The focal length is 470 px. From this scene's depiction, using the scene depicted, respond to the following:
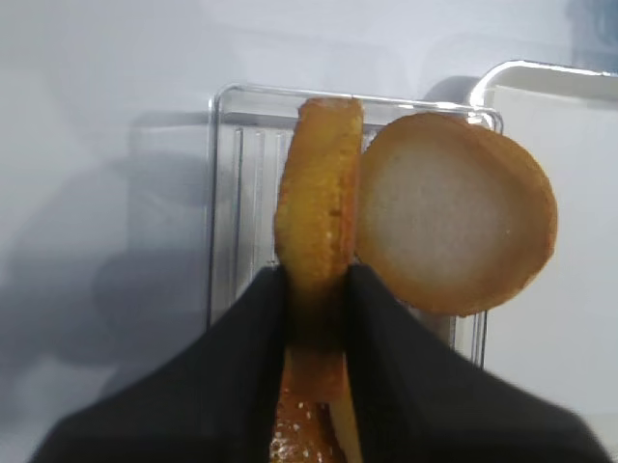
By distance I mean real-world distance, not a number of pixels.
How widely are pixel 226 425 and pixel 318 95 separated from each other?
21.9 centimetres

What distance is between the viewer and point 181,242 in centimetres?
24.3

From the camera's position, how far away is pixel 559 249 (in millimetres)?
303

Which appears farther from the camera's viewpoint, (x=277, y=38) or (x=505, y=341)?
(x=505, y=341)

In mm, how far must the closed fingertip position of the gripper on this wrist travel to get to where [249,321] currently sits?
35

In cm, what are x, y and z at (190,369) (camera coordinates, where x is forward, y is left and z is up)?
(7.2, 1.8, -2.4)

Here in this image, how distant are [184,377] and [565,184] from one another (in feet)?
0.97

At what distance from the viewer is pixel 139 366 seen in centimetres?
24.3

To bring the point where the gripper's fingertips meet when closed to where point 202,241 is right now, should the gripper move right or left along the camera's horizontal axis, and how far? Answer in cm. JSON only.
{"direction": "left", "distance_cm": 5.7}

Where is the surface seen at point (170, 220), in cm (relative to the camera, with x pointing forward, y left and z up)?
(24.0, 7.1, -0.6)

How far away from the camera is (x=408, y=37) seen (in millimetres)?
267

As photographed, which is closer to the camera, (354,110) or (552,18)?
(354,110)

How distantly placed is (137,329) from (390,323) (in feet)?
0.62

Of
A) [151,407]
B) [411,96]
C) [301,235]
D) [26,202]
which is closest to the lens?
[151,407]

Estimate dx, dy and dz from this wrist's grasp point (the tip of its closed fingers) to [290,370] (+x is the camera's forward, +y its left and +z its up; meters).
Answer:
(0.002, 0.006, -0.014)

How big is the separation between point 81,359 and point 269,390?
179 mm

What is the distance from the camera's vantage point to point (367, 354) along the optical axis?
8.8 cm

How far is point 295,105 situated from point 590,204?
0.20 m

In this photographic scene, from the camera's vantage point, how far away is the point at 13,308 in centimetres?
22.5

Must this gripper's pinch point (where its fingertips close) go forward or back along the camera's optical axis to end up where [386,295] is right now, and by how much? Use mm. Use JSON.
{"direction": "back", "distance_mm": 21}

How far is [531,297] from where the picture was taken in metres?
0.30

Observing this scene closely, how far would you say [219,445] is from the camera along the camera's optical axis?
0.05m

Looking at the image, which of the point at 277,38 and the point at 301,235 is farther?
the point at 277,38

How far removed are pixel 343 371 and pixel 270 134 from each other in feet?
0.51

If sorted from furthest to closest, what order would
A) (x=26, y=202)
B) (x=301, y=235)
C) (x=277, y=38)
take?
1. (x=277, y=38)
2. (x=26, y=202)
3. (x=301, y=235)

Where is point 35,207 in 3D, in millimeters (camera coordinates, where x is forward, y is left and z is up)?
(224, 129, 1)

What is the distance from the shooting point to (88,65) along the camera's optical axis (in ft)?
0.74
